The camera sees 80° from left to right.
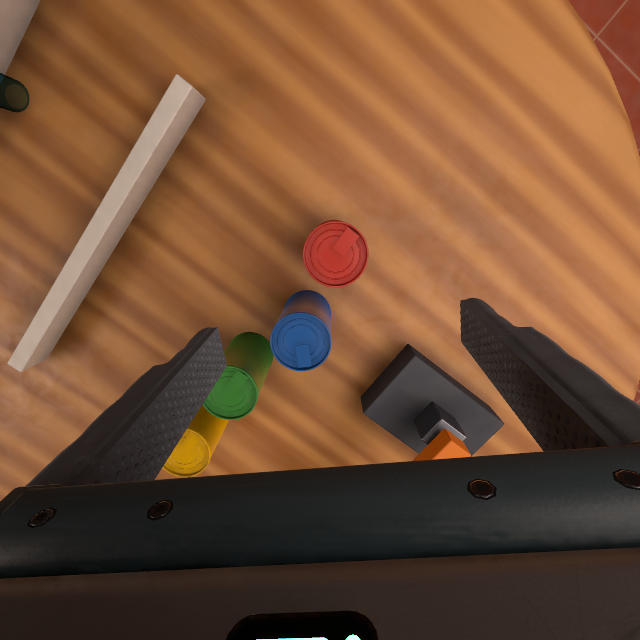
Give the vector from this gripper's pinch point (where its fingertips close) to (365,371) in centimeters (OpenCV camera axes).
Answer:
(5.1, 6.2, 30.8)

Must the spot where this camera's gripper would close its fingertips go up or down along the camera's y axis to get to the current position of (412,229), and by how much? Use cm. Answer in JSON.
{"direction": "up", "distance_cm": 11.8}

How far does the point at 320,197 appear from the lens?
0.459m

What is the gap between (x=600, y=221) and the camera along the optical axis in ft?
1.508

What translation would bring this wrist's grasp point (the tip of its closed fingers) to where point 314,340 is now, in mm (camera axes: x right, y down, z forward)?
(-15, 13, 176)

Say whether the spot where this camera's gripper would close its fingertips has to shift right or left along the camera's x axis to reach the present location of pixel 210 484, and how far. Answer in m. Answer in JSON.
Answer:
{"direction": "left", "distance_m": 0.032}

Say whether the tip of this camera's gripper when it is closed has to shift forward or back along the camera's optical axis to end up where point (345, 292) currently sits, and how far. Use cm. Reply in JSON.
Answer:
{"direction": "forward", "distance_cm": 28.1}

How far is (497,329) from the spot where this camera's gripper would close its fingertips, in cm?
8.1

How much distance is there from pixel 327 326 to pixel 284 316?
45 millimetres

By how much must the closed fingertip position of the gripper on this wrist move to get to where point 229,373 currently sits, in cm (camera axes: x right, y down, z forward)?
(-10.3, 4.7, 18.8)

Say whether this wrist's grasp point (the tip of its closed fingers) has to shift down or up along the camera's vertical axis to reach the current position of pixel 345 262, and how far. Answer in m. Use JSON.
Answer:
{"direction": "up", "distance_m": 0.062}

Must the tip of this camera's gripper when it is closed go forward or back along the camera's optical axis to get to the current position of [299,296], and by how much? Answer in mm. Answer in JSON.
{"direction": "forward", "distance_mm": 248}

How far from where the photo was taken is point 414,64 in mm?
421

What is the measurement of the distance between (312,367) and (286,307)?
3.16 inches

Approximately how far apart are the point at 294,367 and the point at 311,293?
11.6cm

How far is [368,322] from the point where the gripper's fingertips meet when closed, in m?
0.295

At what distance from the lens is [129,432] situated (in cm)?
12.2

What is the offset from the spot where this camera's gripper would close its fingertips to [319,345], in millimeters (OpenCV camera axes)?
(-10, 18, 178)

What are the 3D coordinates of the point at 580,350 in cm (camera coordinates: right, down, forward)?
(34.1, 4.0, 50.2)

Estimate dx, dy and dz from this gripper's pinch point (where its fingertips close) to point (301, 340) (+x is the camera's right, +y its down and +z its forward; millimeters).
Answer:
(-28, 13, 177)
